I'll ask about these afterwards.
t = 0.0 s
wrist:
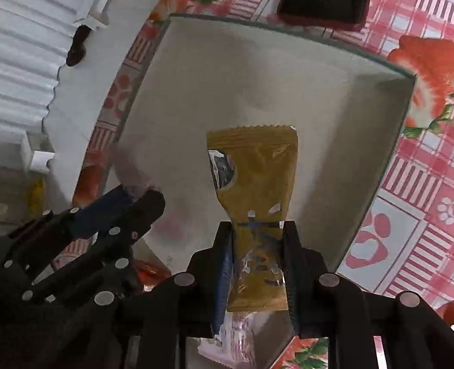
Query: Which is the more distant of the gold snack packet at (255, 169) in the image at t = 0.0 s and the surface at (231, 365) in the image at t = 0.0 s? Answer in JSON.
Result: {"value": "surface at (231, 365) in the image at t = 0.0 s"}
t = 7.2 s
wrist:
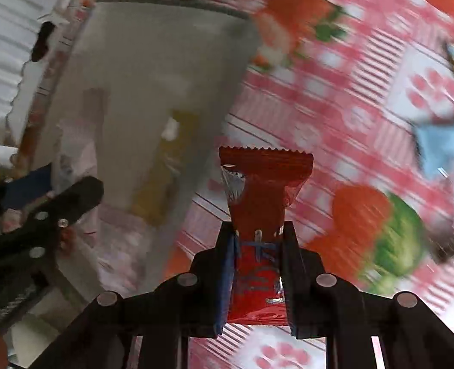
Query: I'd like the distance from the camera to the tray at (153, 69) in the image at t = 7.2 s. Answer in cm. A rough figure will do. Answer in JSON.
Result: {"value_cm": 23}
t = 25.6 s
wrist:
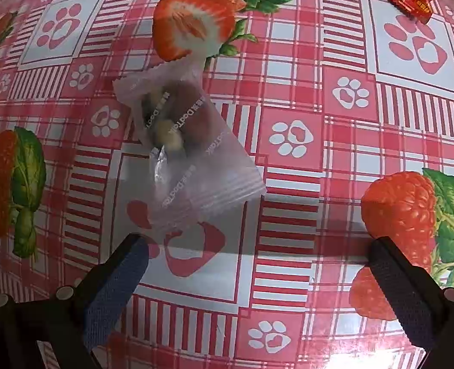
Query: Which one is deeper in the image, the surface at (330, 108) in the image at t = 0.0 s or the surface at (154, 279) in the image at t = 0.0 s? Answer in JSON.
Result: {"value": "surface at (154, 279) in the image at t = 0.0 s"}
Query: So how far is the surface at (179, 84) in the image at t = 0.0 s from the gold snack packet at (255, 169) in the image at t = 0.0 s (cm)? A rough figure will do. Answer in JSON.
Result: {"value_cm": 15}
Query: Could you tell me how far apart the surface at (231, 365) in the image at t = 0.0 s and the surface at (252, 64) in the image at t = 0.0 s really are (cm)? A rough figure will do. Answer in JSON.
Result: {"value_cm": 25}
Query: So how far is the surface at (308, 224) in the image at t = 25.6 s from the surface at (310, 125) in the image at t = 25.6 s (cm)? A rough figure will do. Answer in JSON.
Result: {"value_cm": 5}
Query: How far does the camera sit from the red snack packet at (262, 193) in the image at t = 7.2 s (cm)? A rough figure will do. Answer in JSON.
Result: {"value_cm": 12}
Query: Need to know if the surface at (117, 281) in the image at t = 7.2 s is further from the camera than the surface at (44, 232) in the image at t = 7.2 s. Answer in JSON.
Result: {"value": true}
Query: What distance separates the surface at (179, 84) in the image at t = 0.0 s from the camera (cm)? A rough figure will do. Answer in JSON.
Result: {"value_cm": 23}
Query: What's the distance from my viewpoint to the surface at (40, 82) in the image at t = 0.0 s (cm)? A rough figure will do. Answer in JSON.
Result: {"value_cm": 142}
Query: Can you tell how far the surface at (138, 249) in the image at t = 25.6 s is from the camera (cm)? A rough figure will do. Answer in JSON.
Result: {"value_cm": 10}
